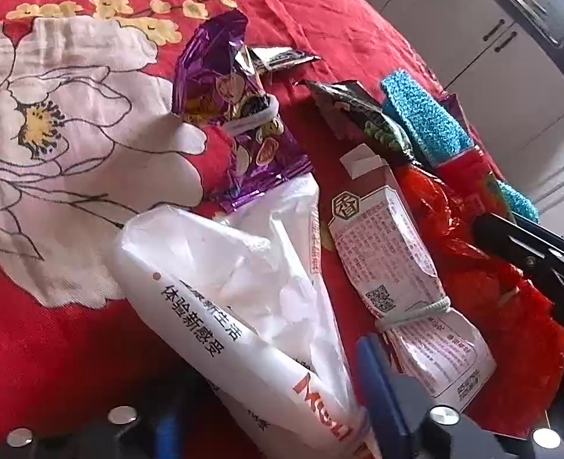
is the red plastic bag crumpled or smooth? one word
crumpled

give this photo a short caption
assorted wrappers and bags on a floral cloth

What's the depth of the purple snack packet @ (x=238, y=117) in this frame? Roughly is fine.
The camera is 13cm from the purple snack packet @ (x=238, y=117).

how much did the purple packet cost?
can't tell, there's no price for it visible in the photo.

